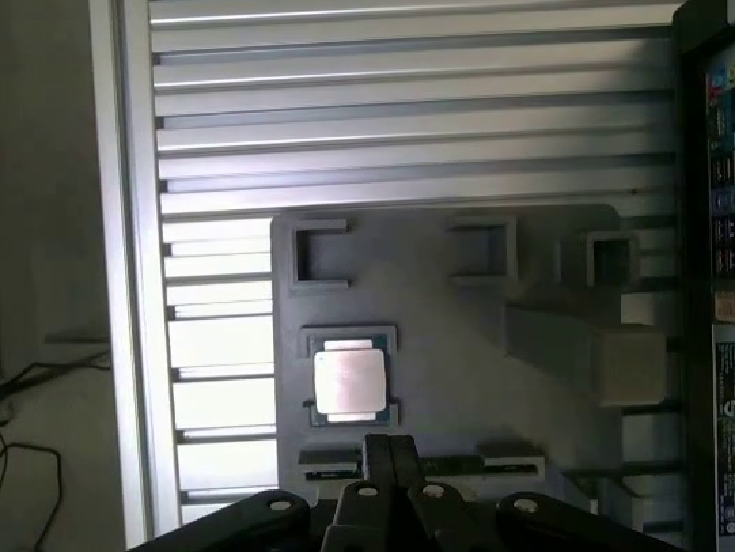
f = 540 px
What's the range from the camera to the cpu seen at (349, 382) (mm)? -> about 311 mm
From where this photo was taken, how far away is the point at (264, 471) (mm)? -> about 330 mm
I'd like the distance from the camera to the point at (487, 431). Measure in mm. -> about 332 mm
